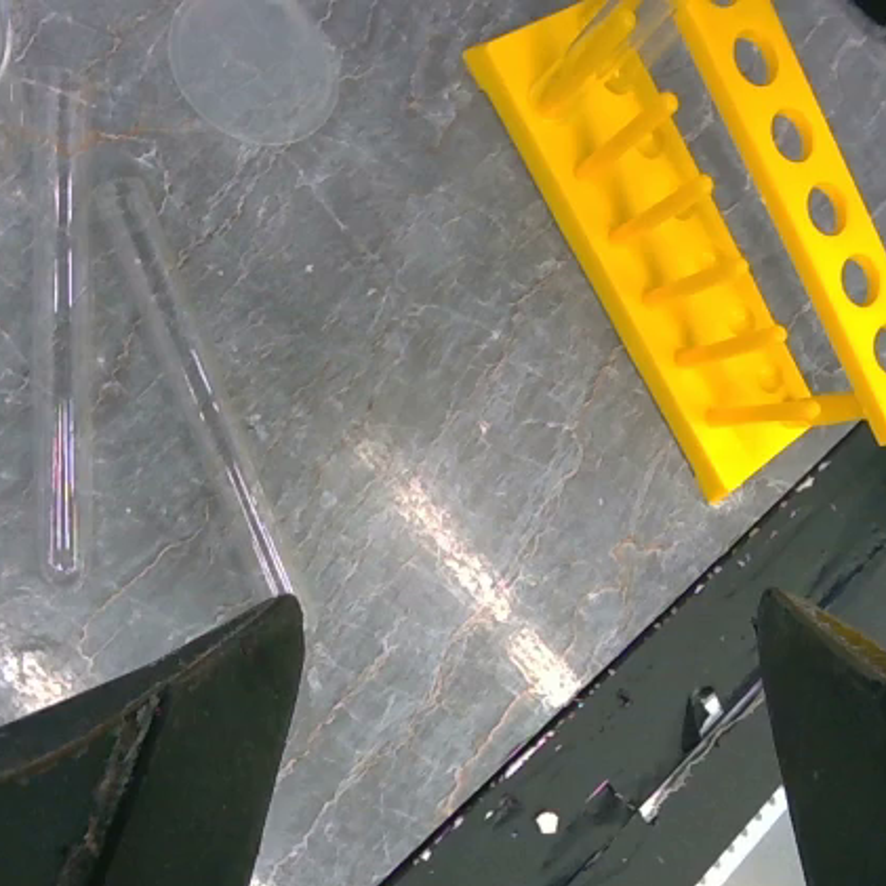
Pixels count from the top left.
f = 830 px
the test tube at column 59, row 367 depth value (centimetres) = 29
length (the test tube at column 59, row 367) (centimetres) = 18
